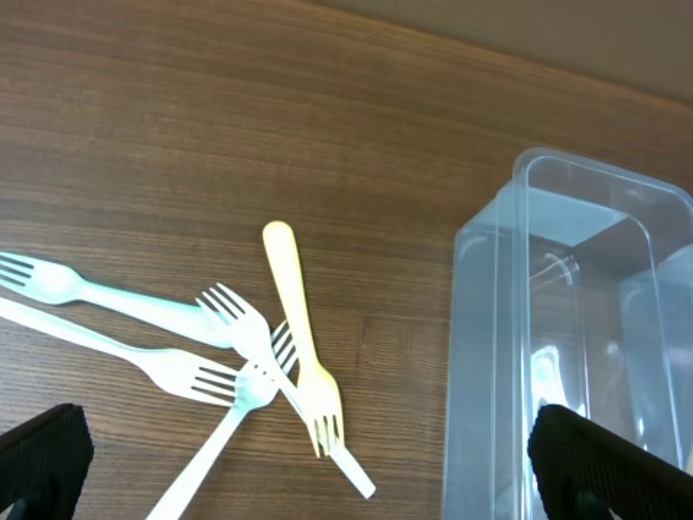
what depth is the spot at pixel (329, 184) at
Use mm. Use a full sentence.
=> The spot at pixel (329, 184) is at a depth of 364 mm.
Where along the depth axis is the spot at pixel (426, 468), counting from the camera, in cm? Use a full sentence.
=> The camera sees the spot at pixel (426, 468) at a depth of 31.1 cm.
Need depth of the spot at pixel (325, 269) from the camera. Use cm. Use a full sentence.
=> In this image, the depth of the spot at pixel (325, 269) is roughly 33.9 cm.
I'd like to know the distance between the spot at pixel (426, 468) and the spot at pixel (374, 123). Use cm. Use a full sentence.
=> A straight line from the spot at pixel (426, 468) to the spot at pixel (374, 123) would be 26.7 cm long.
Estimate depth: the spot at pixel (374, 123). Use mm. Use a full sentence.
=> Relative to the camera, the spot at pixel (374, 123) sits at a depth of 396 mm.
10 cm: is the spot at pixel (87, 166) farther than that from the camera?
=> yes
